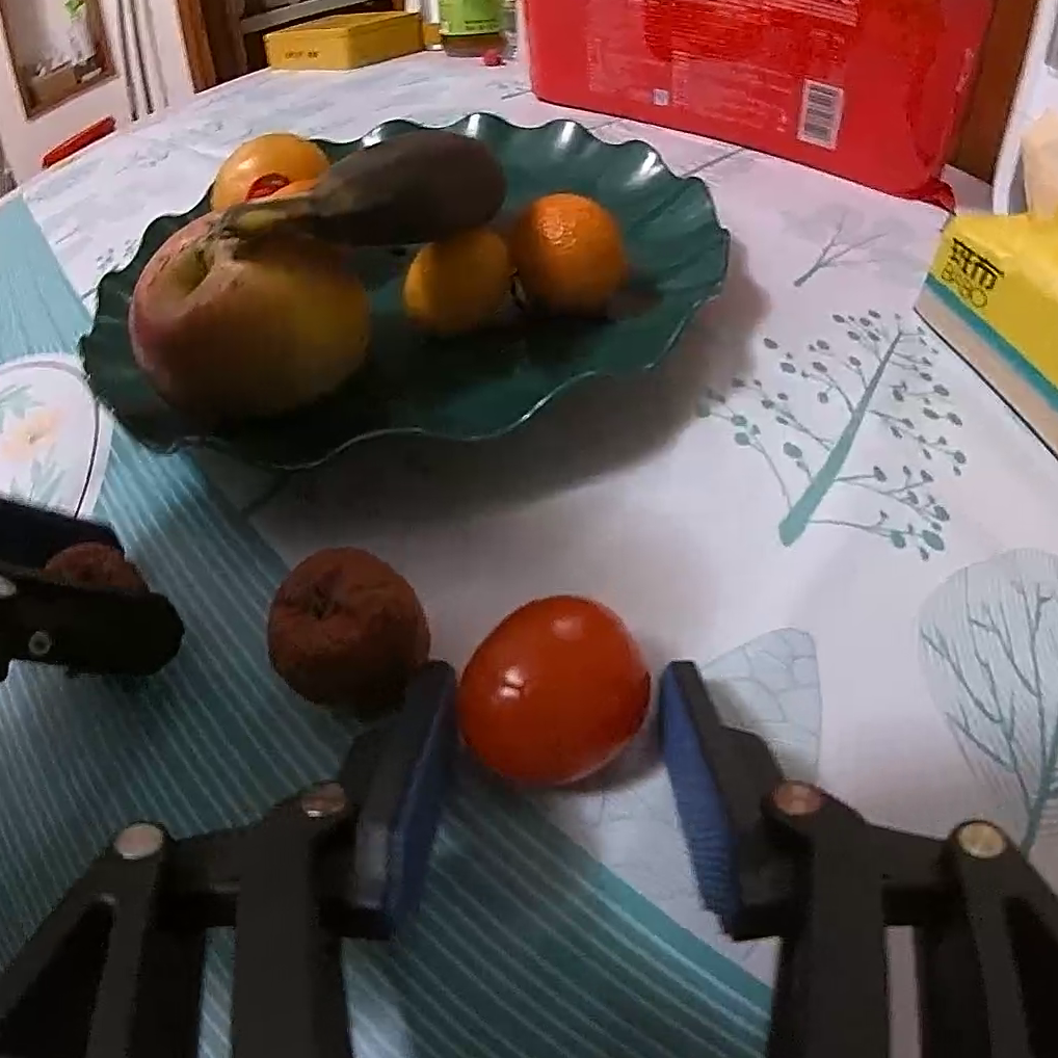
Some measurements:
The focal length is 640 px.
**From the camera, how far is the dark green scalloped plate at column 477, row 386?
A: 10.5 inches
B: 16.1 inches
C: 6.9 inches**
C

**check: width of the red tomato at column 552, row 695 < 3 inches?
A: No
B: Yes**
B

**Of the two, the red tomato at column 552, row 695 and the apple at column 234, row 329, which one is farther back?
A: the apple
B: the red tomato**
A

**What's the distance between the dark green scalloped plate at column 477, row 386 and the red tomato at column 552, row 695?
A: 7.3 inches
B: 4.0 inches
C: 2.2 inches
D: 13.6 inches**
B

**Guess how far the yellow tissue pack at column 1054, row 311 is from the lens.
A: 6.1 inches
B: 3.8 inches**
A

